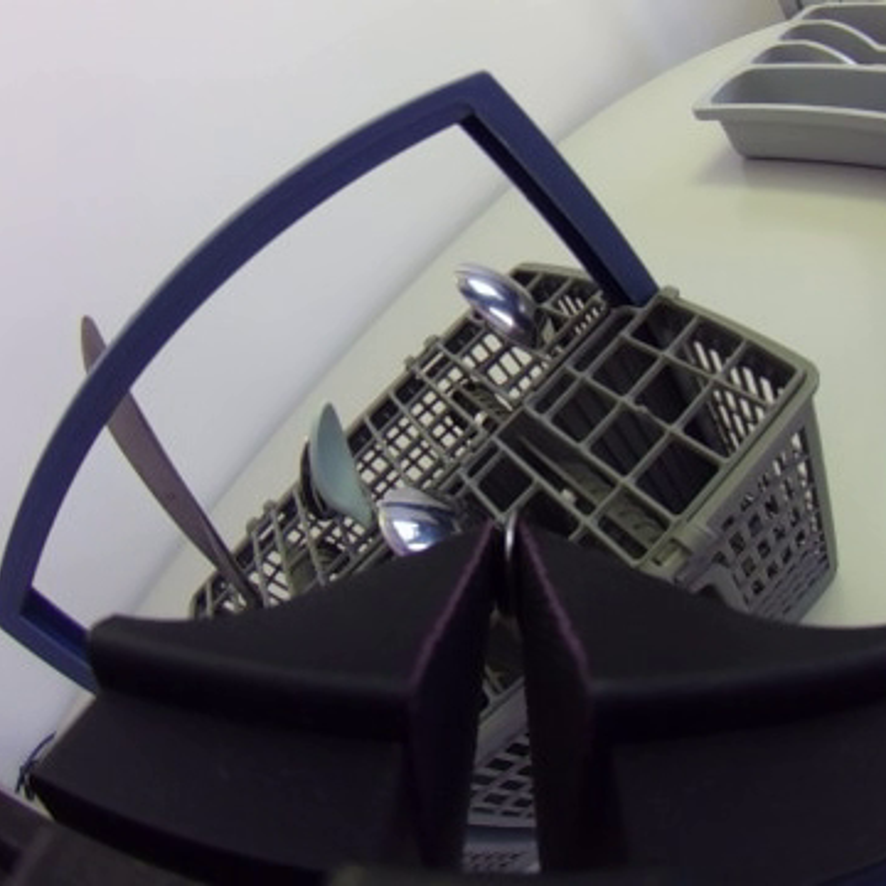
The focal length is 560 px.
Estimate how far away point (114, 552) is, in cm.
50.9
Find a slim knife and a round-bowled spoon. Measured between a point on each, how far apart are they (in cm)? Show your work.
Slim knife: at (148, 468), depth ≈ 15.5 cm
Round-bowled spoon: at (493, 303), depth ≈ 17.9 cm
Gap in the image plane ≈ 12.5 cm
Depth gap = 17.9 - 15.5 = 2.4 cm
Straight-line distance = √(gap in the image plane² + depth gap²) = √(12.5² + 2.4²) = 12.7 cm
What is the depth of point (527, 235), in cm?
53.3
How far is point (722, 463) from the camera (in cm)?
11.7
